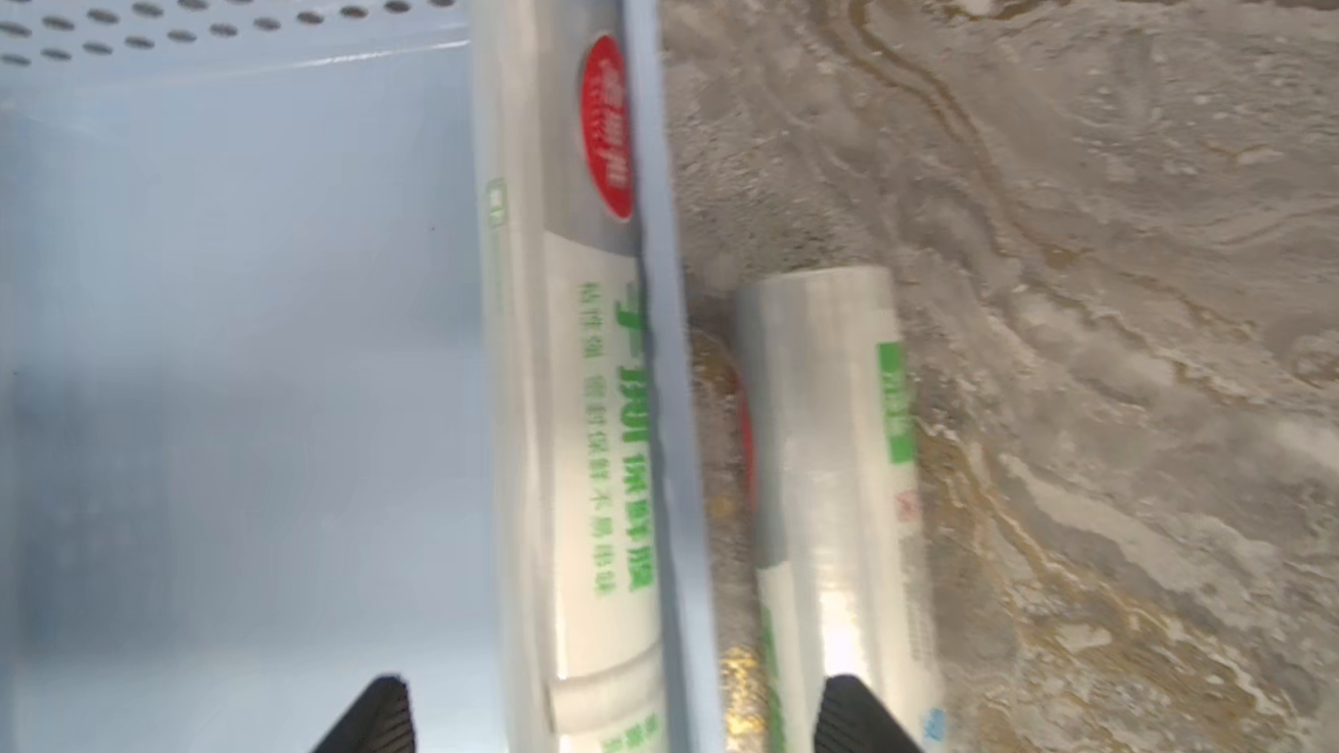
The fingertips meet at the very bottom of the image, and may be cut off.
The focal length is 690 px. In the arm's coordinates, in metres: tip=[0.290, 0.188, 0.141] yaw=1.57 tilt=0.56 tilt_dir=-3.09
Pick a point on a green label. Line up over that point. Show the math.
Green label: at (888, 350)
Spot straight below the gripper: (643, 585)
Gap right in the image ≈ 0.069 m
Gap up in the image ≈ 0.055 m
Image right, in the arm's axes = (cos(yaw), sin(yaw)) = (cos(1.57), sin(1.57)) = (0.001, 1.000)
Image up, in the arm's axes = (-sin(yaw), cos(yaw)) = (-1.000, 0.001)
Move = gap right × image right + gap up × image up = 0.069 × (0.001, 1.000) + 0.055 × (-1.000, 0.001) = (-0.055, 0.069) m
Goal = tip + move = (0.290, 0.188) + (-0.055, 0.069) = (0.235, 0.257) m
Length of the move = √((-0.055)² + 0.069²) = 0.088 m
Lined up to begin with (within 0.02 m)? 0.088 ≥ 0.02, so no
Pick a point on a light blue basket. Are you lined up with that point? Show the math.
Light blue basket: at (104, 388)
Spot straight below the gripper: (643, 585)
Gap right in the image ≈ -0.186 m
Gap up in the image ≈ 0.044 m
Image right, in the arm's axes = (cos(yaw), sin(yaw)) = (cos(1.57), sin(1.57)) = (0.001, 1.000)
Image up, in the arm's axes = (-sin(yaw), cos(yaw)) = (-1.000, 0.001)
Move = gap right × image right + gap up × image up = -0.186 × (0.001, 1.000) + 0.044 × (-1.000, 0.001) = (-0.044, -0.186) m
Goal = tip + move = (0.290, 0.188) + (-0.044, -0.186) = (0.246, 0.002) m
Length of the move = √((-0.044)² + (-0.186)²) = 0.191 m
Lined up (within 0.02 m)? 0.191 ≥ 0.02, so no
